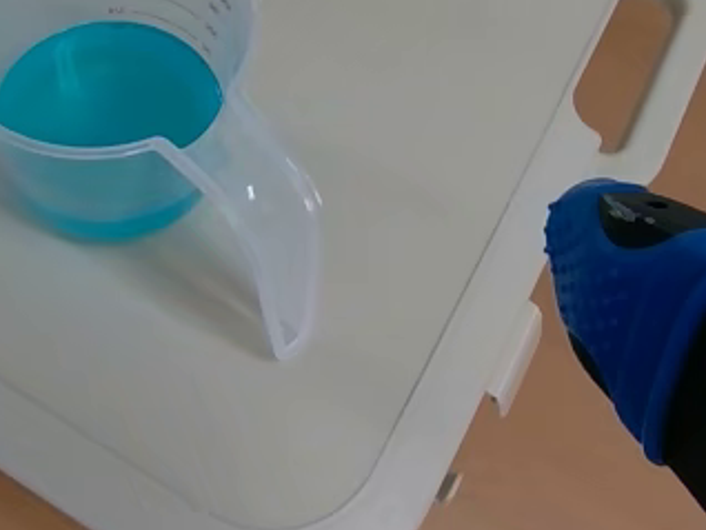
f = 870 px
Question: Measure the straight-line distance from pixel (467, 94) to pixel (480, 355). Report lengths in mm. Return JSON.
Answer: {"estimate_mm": 106}

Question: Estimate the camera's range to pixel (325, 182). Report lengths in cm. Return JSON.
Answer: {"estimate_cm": 32.3}

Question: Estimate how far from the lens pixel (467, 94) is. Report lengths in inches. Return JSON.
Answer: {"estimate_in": 13.7}

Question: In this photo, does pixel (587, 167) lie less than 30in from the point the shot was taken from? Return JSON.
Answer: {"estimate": true}

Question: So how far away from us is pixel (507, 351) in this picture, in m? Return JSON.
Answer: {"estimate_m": 0.322}

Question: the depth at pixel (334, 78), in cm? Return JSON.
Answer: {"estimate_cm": 33.9}

